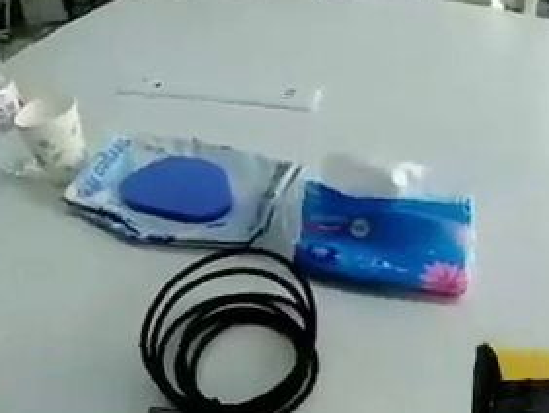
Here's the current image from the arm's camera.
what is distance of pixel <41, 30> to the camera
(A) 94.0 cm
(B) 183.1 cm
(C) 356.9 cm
(C) 356.9 cm

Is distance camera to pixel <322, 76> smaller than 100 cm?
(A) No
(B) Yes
(B) Yes

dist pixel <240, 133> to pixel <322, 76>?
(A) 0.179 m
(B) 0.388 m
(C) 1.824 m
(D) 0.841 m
(A) 0.179 m

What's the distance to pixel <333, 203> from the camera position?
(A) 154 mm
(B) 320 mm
(B) 320 mm

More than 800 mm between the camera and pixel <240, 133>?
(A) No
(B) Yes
(A) No

